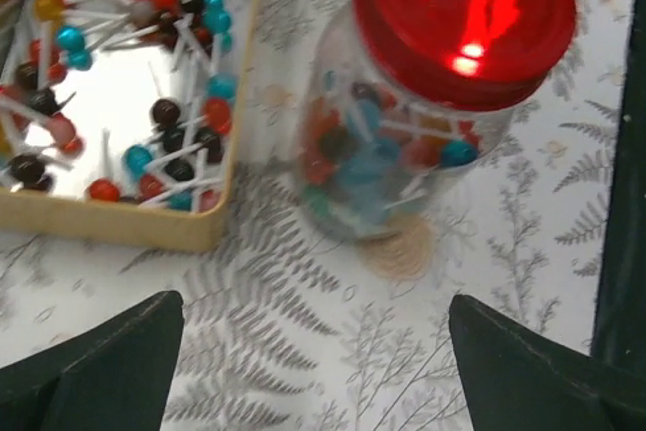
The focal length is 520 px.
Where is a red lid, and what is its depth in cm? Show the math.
Position in the image: (466, 8)
Edge pixels: (356, 16), (575, 16)
Size in pixels = 575 - 356 = 219 px
True size ≈ 6.1 cm
Distance from the camera = focal length * true size / size in pixels = 520 * 6.1 / 219 = 14.5 cm
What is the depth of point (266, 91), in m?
0.27
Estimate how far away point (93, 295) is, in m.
0.23
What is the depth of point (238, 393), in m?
0.23
